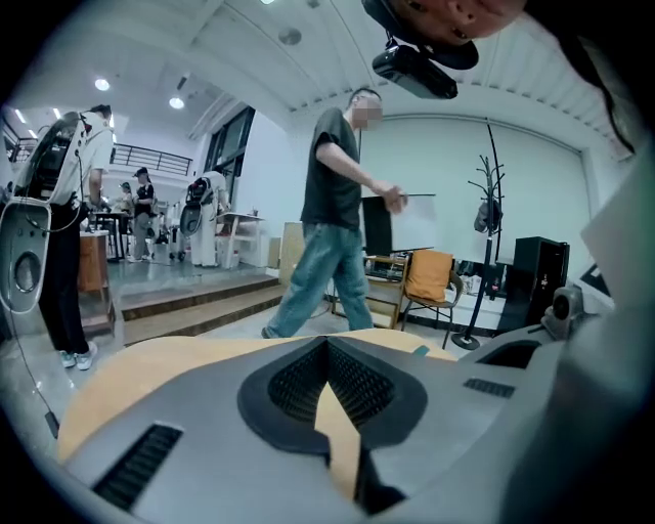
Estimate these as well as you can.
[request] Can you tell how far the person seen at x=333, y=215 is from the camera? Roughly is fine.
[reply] approx. 698 mm
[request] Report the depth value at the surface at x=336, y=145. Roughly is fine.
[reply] approx. 541 mm
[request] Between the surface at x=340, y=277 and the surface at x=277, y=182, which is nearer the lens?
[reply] the surface at x=340, y=277
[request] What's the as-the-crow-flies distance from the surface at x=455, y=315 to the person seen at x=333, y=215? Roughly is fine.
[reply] approx. 1633 mm
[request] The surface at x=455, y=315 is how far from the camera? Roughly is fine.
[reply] approx. 1275 mm
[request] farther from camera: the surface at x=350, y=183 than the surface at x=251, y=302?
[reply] no
